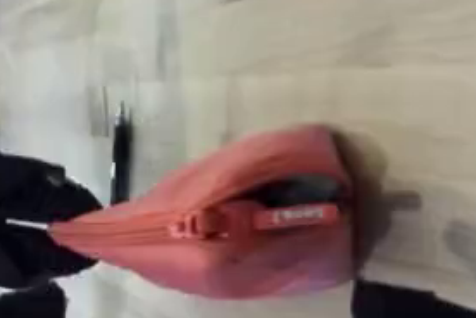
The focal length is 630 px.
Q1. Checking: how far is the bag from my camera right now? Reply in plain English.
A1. Measured from the camera, the bag is 10.6 inches away.

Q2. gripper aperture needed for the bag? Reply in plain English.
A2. The real width of the bag is roughly 2.5 inches.

